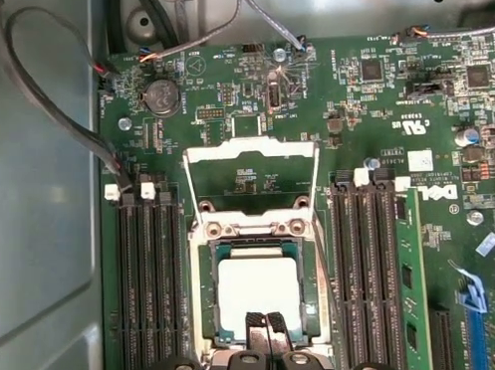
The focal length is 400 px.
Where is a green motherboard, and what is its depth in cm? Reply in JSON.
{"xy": [416, 125], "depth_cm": 22.3}
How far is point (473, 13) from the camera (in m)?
0.239
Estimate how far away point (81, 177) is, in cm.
21.8
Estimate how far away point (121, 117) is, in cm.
24.0
